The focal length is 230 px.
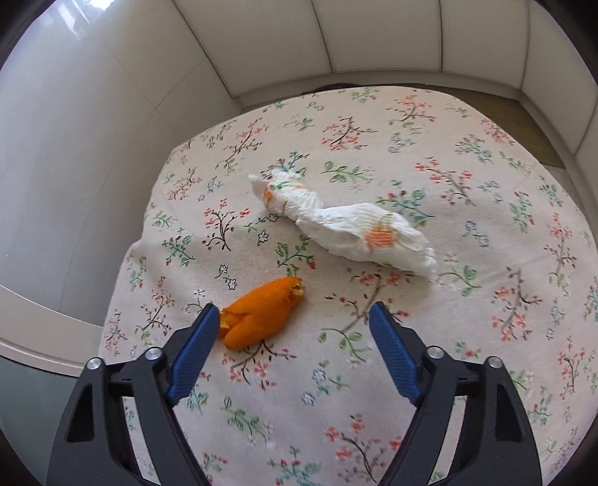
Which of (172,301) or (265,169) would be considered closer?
(172,301)

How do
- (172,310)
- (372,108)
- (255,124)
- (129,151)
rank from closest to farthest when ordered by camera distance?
(172,310)
(372,108)
(255,124)
(129,151)

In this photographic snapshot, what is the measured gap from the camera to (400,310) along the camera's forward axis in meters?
0.138

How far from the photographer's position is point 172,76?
1.458ft

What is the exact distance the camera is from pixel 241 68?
0.619m

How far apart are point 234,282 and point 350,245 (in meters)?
0.097

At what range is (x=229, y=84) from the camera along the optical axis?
0.686 meters

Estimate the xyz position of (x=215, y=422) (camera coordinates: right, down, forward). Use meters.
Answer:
(-0.063, 0.139, 0.136)

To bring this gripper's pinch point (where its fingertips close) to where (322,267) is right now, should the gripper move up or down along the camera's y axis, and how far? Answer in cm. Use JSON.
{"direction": "up", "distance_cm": 2.2}

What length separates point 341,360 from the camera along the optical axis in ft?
0.447

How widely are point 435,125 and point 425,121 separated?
13 millimetres

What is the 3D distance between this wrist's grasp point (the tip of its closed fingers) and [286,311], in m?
0.023

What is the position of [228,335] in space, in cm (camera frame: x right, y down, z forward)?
(-4.7, 6.3, 15.2)

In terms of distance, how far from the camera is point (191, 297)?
181 millimetres

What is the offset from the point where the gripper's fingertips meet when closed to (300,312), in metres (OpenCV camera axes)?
(0.003, 0.009, 0.029)

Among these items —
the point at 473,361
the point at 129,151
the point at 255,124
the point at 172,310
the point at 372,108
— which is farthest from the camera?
the point at 129,151

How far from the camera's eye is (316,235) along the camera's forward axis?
0.487 feet

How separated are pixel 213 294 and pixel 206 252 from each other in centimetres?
3.7

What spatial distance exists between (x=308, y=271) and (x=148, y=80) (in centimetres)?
61.0

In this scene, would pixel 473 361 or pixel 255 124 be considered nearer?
pixel 473 361

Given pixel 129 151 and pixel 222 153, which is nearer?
pixel 222 153

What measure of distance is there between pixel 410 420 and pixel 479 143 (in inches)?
10.30

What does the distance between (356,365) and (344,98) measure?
0.276 metres

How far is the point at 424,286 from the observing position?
139 millimetres

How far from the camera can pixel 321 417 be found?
0.122 m

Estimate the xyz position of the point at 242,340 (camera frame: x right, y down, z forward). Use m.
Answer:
(-0.037, 0.065, 0.149)

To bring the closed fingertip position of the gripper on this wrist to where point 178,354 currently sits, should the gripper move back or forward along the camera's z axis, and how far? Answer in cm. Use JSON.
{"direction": "back", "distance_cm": 5.8}
